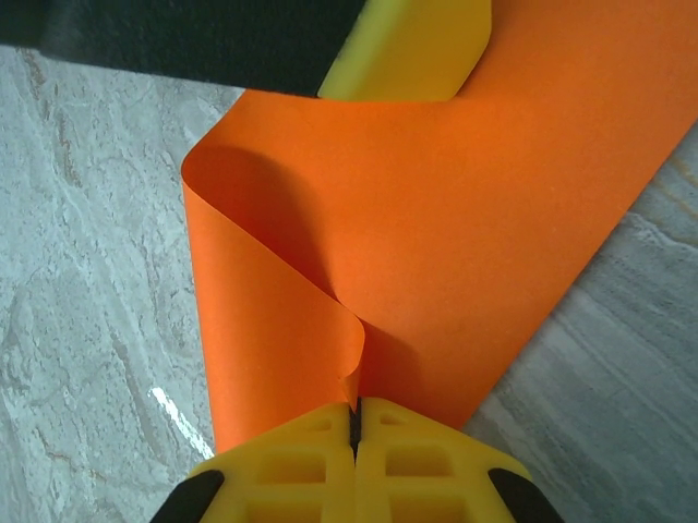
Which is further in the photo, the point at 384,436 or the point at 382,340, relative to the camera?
the point at 382,340

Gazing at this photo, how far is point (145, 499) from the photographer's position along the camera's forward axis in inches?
5.24

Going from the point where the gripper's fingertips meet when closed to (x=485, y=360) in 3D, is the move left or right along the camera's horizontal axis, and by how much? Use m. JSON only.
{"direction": "right", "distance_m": 0.026}

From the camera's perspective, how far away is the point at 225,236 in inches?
4.18

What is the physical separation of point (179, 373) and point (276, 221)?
5.8 cm

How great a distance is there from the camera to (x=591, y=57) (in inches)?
3.02

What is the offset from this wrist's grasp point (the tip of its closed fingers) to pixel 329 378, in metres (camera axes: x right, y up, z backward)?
(-0.006, 0.009, -0.004)

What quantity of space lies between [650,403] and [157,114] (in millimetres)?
151

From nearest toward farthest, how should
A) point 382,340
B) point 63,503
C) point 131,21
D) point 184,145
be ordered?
point 131,21 → point 382,340 → point 184,145 → point 63,503

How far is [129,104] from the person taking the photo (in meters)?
0.146

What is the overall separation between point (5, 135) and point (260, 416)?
0.185 m

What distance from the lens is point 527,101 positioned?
0.270ft

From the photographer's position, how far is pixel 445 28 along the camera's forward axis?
0.069 m

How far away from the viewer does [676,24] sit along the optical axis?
0.233ft

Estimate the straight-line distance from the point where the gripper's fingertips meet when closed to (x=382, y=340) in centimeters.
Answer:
1.9

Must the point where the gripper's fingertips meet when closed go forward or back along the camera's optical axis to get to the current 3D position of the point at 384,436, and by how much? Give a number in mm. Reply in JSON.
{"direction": "back", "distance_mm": 20}

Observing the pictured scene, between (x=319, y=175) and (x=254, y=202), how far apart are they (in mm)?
19

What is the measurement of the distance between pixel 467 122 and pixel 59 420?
175 mm

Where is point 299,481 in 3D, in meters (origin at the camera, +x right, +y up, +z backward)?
(-0.009, -0.037, -0.071)

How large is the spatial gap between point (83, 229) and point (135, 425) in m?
0.074

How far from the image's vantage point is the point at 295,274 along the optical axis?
0.103 m

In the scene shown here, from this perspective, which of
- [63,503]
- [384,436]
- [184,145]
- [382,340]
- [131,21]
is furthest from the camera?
[63,503]

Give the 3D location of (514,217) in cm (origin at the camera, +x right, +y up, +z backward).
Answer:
(3.2, 0.9, -8.3)

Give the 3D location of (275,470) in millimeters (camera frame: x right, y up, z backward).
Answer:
(-12, -35, -70)

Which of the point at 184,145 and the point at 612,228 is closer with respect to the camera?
the point at 612,228

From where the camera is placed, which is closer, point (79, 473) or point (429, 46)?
point (429, 46)

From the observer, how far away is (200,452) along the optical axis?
0.402ft
